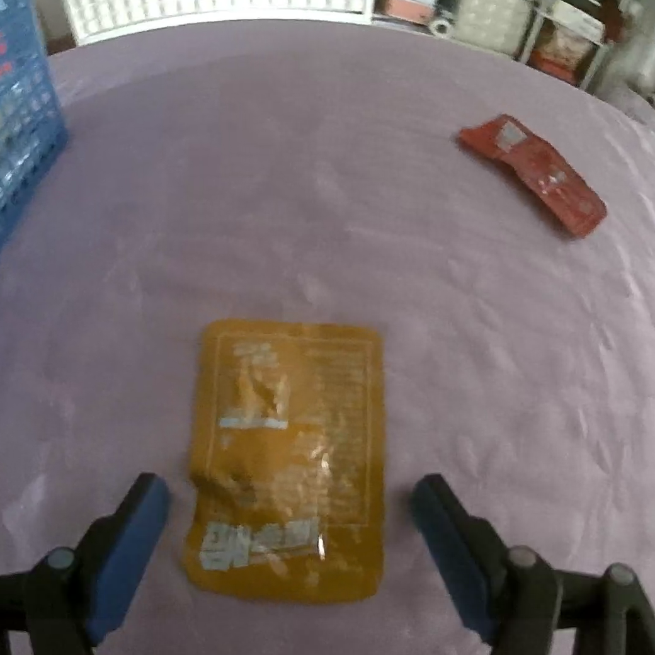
**Question:** If someone blew on the pink quilted cloth at column 477, row 359 from the side facing the middle of the photo, which way would it drift in the image, right or left?
**Answer:** right

**Question:** Would turning the camera to the left make the red packet at column 534, row 173 drift toward the edge of the frame?
**Answer:** yes

**Question:** Measuring horizontal pixel position from the image's left edge, is the flat orange packet at column 288, row 460 nearer to that edge than the red packet at column 534, row 173?
**Answer:** yes

